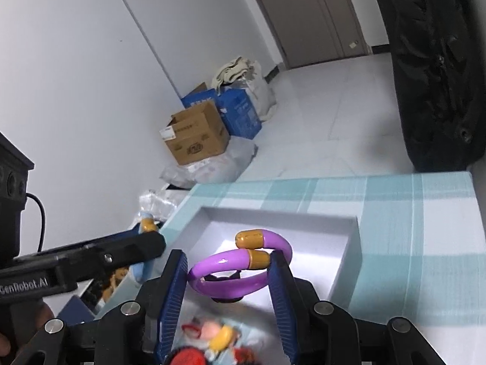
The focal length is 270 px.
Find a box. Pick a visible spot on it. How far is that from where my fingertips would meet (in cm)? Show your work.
Where the fingertips would meet: at (229, 261), depth ≈ 12.9 cm
Box: at (196, 133), depth ≈ 120.6 cm
Ahead = object depth - fingertip depth = 120.6 - 12.9 = 107.7 cm
Right of the fingertips ≈ -14.6 cm
Down from the fingertips ≈ -29.2 cm
Straight-line distance = sqrt(ahead^2 + right^2 + down^2) = sqrt(107.7^2 + (-14.6)^2 + (-29.2)^2) = 112.5 cm
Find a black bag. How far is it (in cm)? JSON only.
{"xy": [439, 77], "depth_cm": 26.6}
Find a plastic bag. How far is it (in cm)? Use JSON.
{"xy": [225, 168], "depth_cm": 120.3}
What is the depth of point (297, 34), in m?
2.121
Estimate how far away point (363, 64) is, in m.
1.753
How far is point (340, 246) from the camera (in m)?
0.228
